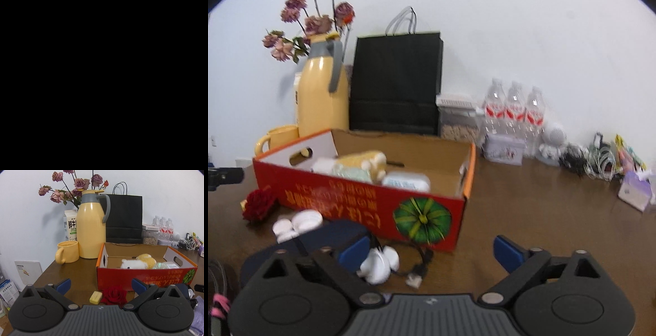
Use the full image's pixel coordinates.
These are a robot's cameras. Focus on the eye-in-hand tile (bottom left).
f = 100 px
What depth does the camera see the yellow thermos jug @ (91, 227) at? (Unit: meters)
Estimated at 0.385 m.
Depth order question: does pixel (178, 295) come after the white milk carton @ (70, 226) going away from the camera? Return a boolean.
False
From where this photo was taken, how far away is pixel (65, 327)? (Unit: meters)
About 0.038 m.
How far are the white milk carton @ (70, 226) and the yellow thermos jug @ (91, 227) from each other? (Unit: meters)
The distance is about 0.145 m.
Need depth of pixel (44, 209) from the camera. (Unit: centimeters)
Looks like 57.7 cm.
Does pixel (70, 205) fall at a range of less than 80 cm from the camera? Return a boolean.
True
